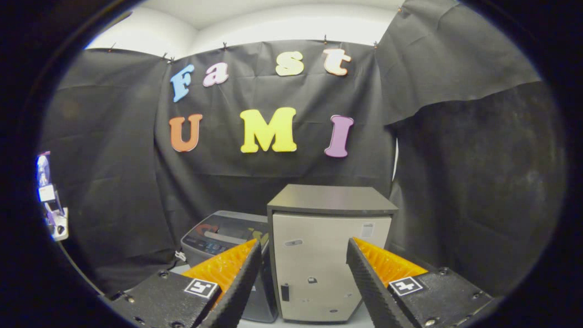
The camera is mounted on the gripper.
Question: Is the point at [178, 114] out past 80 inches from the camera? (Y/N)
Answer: N

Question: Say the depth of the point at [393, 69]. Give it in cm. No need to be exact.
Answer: Maybe 71 centimetres.

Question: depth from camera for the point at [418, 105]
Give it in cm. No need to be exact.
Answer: Approximately 56 centimetres.

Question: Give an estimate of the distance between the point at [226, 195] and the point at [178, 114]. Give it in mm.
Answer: They're about 682 millimetres apart.

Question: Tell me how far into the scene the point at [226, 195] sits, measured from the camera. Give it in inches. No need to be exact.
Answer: Somewhere near 39 inches.

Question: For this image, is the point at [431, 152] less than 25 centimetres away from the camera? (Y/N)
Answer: N

